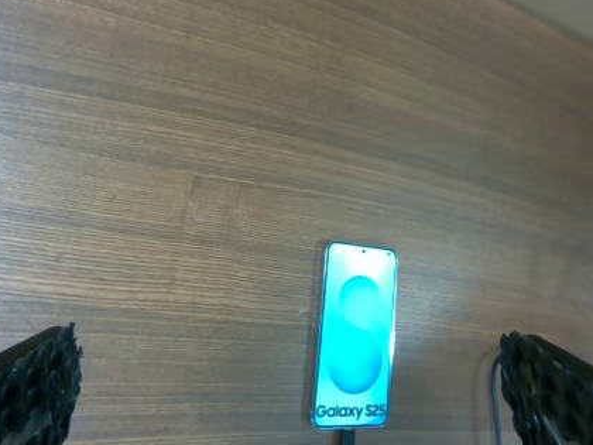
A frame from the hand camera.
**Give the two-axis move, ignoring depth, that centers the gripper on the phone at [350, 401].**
41 mm right, 240 mm down

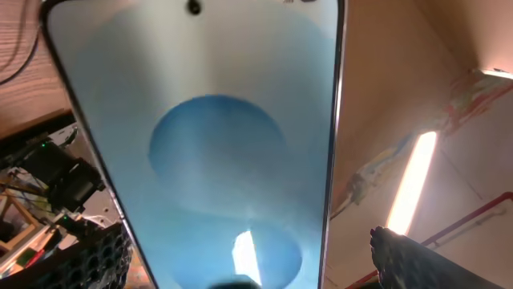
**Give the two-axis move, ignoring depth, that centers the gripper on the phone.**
13 mm left, 58 mm up

